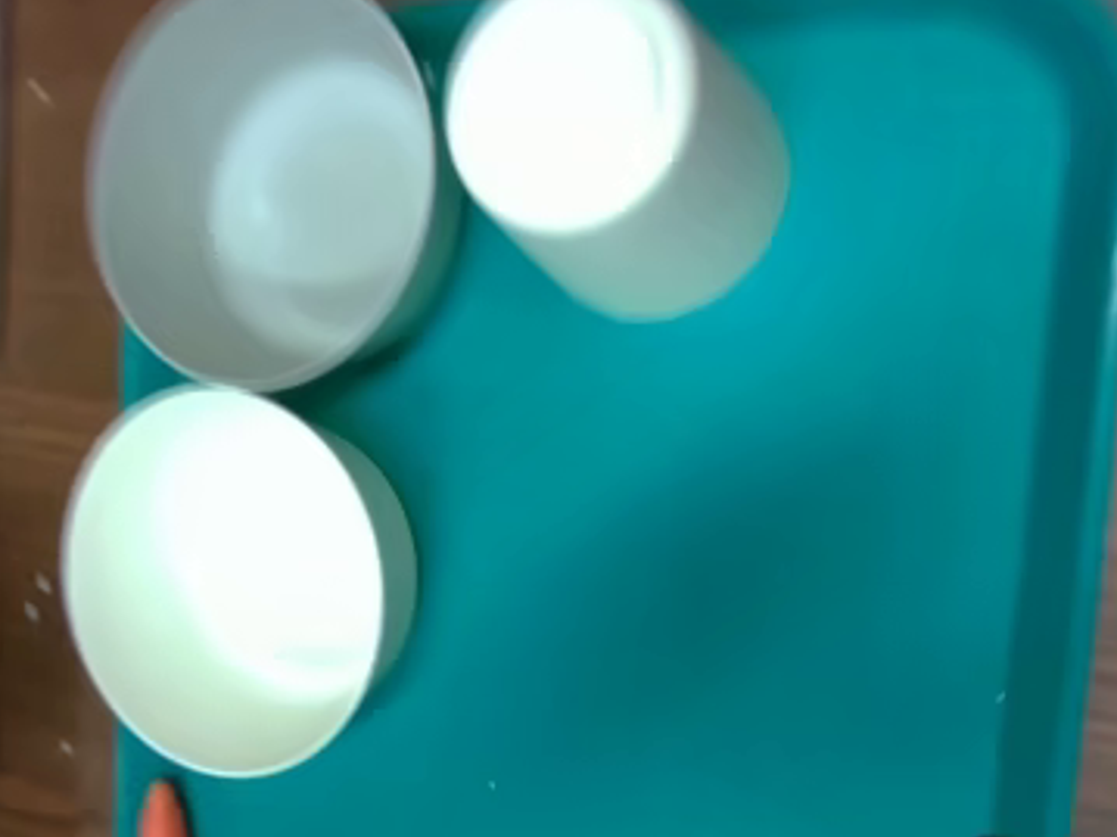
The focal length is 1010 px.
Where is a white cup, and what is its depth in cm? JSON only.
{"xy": [614, 138], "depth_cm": 21.0}
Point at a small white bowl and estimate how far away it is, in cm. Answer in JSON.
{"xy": [241, 558], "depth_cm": 34.8}
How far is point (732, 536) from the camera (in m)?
0.289
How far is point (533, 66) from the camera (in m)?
0.214
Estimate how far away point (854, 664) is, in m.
0.278
